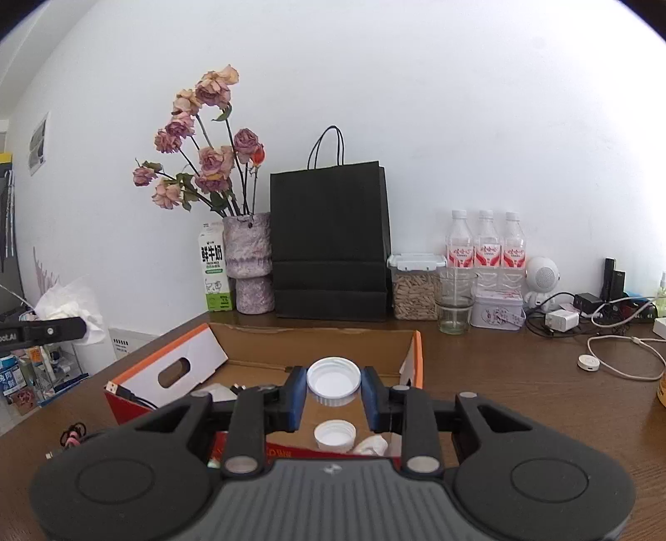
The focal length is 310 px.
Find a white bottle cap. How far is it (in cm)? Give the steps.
Position in the image: (333, 380)
Opposite edges: (333, 356), (333, 406)
Size in the image = 406 - 356 = 50 px
True size ~ 2.2 cm
Distance = focal length * true size / size in the image = 310 * 2.2 / 50 = 13.6 cm
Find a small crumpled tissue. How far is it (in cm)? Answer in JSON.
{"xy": [371, 446], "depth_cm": 25.0}
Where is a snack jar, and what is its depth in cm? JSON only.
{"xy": [414, 287], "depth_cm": 60.6}
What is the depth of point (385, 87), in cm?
59.6
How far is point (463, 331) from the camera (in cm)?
54.5
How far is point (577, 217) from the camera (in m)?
0.542
